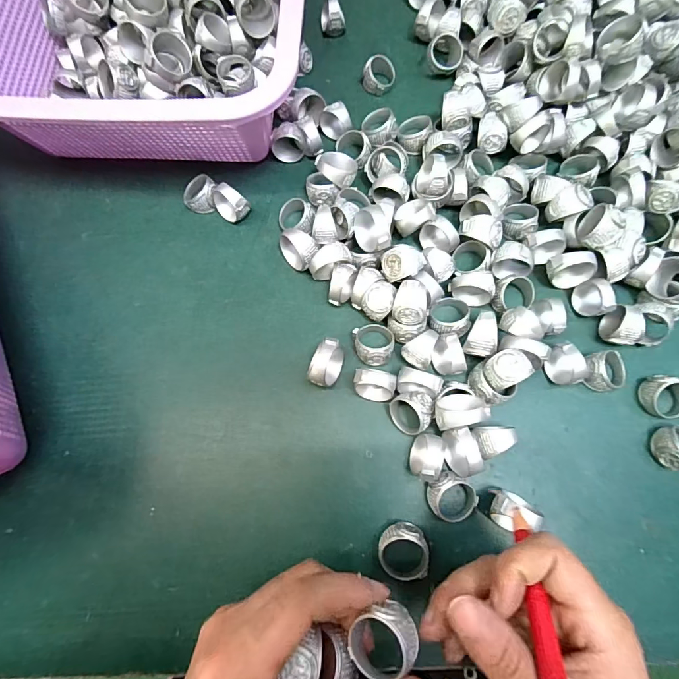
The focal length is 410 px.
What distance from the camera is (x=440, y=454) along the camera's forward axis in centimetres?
23.8

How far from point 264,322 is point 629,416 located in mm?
234

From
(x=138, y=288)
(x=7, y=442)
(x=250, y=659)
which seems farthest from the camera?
(x=138, y=288)

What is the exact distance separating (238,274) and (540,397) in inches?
8.32

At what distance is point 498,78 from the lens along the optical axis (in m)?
0.289

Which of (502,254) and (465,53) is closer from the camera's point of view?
(502,254)

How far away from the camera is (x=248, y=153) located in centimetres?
28.4

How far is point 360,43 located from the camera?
331 mm

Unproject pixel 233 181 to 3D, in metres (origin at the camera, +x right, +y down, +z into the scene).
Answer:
(-0.077, -0.114, 0.296)

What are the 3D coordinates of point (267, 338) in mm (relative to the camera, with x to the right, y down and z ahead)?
(-47, 0, 266)

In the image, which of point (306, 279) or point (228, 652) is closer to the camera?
point (228, 652)

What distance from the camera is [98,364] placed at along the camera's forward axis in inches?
10.53

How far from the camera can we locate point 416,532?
220mm

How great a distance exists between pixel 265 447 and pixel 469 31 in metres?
0.335

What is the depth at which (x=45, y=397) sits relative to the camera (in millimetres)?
261

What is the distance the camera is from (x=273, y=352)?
0.864ft

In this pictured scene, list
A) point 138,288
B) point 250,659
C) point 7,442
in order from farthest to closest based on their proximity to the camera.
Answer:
point 138,288 → point 7,442 → point 250,659

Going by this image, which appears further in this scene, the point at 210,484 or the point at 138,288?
the point at 138,288

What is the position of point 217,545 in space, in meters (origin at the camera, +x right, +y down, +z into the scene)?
(-0.070, 0.118, 0.232)

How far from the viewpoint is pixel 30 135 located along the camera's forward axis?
264 millimetres

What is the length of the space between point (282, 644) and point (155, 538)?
0.128 meters

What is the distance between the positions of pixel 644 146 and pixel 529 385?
0.181 m

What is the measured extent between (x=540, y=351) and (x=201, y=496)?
0.215 metres
